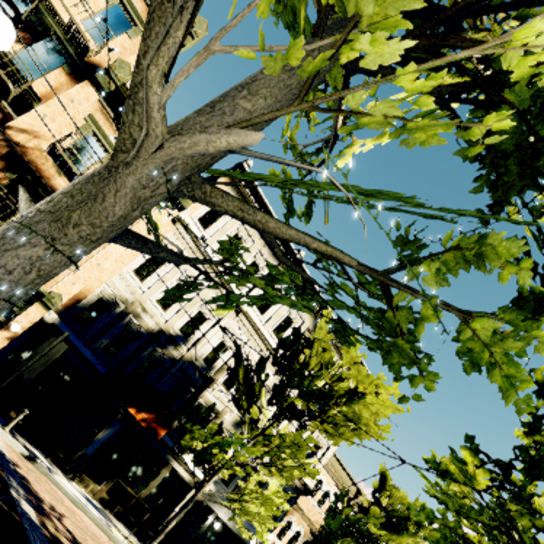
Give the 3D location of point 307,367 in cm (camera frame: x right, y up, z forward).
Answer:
(146, -397, 1868)

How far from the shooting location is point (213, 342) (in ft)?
70.3

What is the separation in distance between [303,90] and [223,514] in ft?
75.1

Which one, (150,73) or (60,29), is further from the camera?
(60,29)

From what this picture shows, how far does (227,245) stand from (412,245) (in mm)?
1813

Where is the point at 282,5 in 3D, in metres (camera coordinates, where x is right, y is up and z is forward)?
(0.12, 2.90, 5.52)

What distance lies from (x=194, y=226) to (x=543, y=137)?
18.1 metres

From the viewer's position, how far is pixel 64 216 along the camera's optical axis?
6.91 feet

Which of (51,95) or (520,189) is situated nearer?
(520,189)

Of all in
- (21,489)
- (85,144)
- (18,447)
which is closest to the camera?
(21,489)

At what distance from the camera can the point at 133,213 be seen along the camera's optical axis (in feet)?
7.73

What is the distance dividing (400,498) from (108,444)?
15.1 m

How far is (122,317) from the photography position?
61.8ft

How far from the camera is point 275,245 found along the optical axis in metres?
2.96

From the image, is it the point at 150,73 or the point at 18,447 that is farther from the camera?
the point at 18,447

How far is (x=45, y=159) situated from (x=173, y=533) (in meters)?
16.2

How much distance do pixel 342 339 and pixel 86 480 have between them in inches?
695

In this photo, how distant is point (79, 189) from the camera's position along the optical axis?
7.34 ft

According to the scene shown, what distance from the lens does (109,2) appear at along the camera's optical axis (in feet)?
61.2

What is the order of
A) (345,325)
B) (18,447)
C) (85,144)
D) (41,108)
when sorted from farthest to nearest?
(85,144)
(41,108)
(18,447)
(345,325)

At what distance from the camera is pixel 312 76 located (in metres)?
1.48

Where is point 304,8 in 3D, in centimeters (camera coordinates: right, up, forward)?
(31, 247, 474)

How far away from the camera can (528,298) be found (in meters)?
2.69
